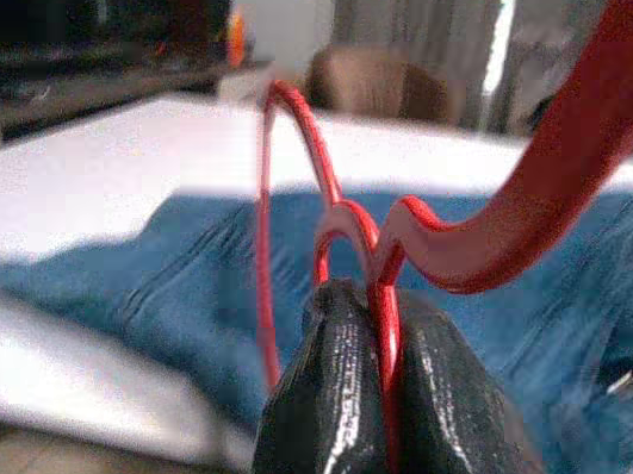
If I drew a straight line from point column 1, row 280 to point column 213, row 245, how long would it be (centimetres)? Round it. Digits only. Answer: 12
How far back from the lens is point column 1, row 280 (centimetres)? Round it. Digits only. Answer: 28
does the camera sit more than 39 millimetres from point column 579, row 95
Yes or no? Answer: Yes
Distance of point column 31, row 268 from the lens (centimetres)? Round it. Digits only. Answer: 29
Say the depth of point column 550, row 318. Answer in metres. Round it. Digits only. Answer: 0.26
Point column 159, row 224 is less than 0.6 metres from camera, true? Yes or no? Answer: Yes
